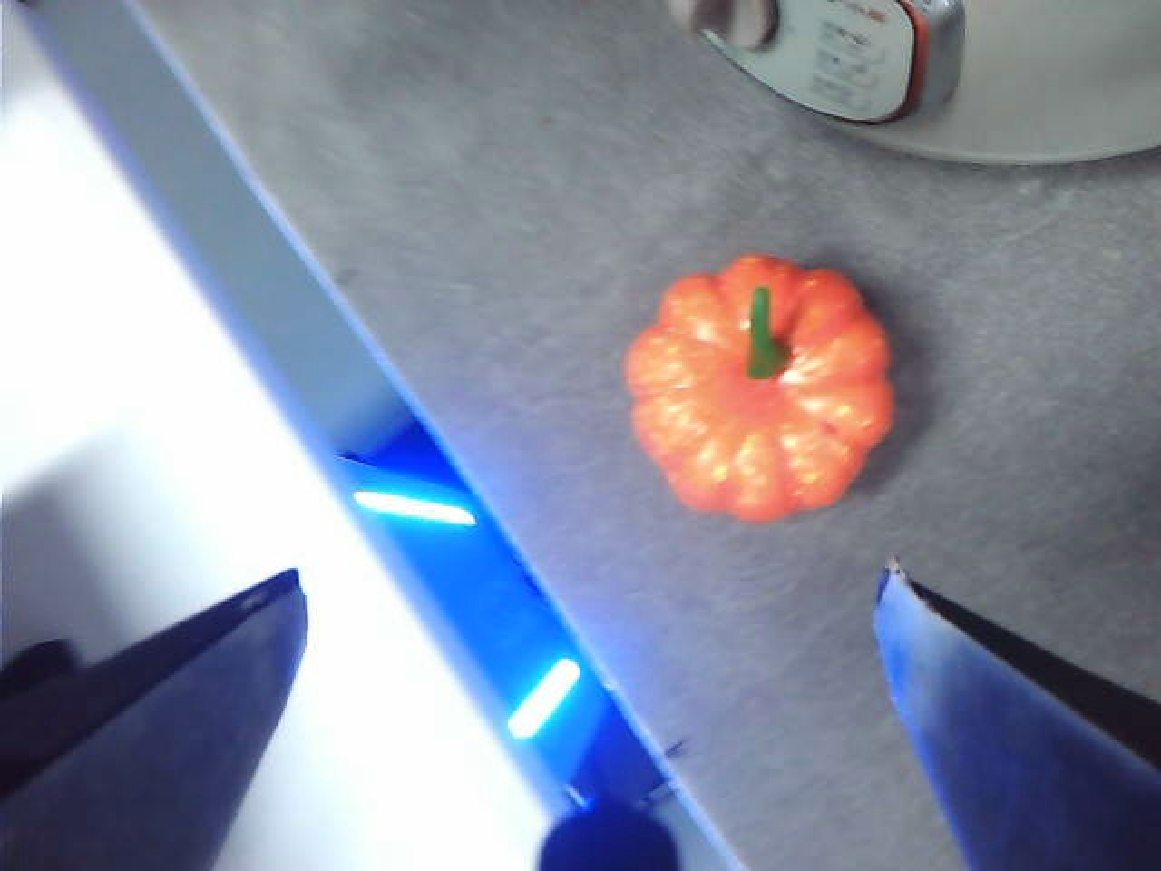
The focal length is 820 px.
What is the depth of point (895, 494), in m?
0.277
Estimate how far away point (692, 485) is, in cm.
24.8
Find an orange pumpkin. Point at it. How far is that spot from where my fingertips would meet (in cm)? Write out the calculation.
Where the fingertips would meet: at (594, 590), depth ≈ 13.4 cm
Orange pumpkin: at (759, 385), depth ≈ 24.0 cm
Forward = object depth - fingertip depth = 24.0 - 13.4 = 10.6 cm
Right of the fingertips ≈ 4.8 cm
Down from the fingertips ≈ -4.0 cm
Straight-line distance = √(forward² + right² + down²) = √(10.6² + 4.8² + (-4.0)²) = 12.3 cm
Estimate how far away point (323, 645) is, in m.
0.318
